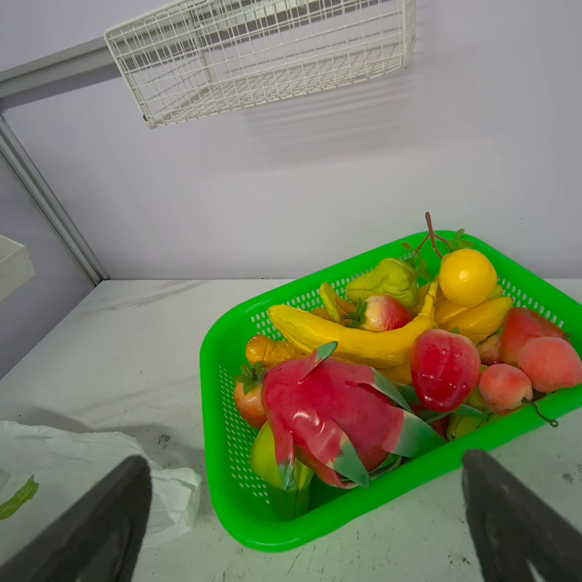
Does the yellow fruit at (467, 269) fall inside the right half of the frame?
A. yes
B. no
A
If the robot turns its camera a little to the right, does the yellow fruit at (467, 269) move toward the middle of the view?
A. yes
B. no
A
